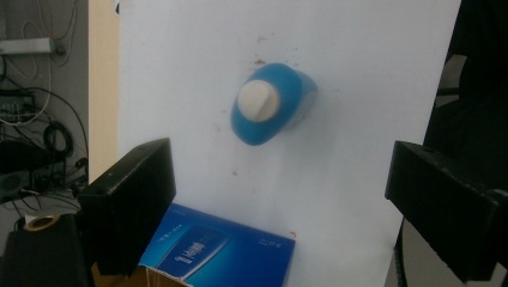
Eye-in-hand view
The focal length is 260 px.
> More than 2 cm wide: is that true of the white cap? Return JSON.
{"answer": true}
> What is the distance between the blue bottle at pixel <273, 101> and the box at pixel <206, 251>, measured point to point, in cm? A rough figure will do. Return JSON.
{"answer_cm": 25}
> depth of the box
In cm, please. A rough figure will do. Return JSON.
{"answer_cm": 36}
